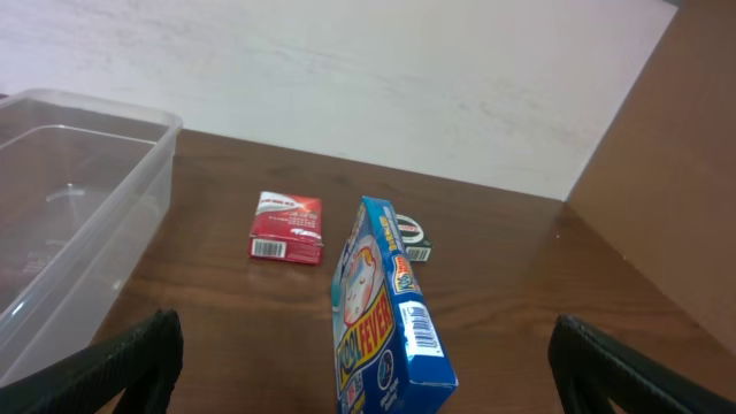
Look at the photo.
If the camera had to dodge the container at (x=85, y=145), which way should it dodge, left or right? -> right
If the goal is to get the container at (x=85, y=145) nearer the photo's vertical midline, should I tap its right or left side? -> left
